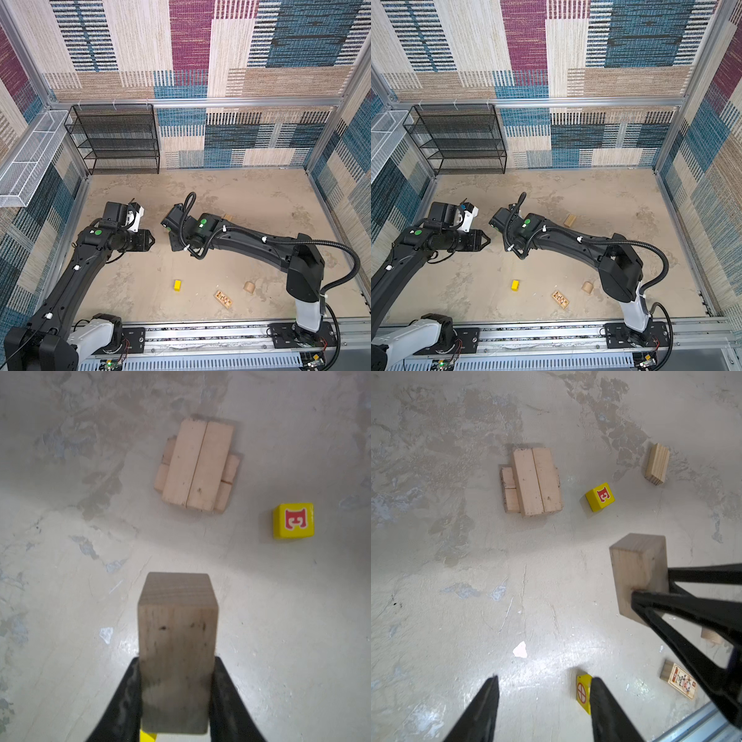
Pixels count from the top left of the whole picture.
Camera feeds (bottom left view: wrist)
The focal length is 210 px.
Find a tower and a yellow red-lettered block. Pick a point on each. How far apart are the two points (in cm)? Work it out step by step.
Tower: pixel (197, 467), depth ≈ 19.3 cm
Yellow red-lettered block: pixel (293, 520), depth ≈ 18.8 cm
Gap in the image plane ≈ 9.7 cm
Depth gap = 19.3 − 18.8 = 0.5 cm
Total distance = √(gap in the image plane² + depth gap²) = √(9.7² + 0.5²) = 9.7 cm
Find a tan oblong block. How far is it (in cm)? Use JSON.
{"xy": [177, 643], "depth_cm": 7.6}
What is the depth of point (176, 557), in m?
0.22
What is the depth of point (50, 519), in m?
0.24
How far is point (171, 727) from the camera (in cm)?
8.7
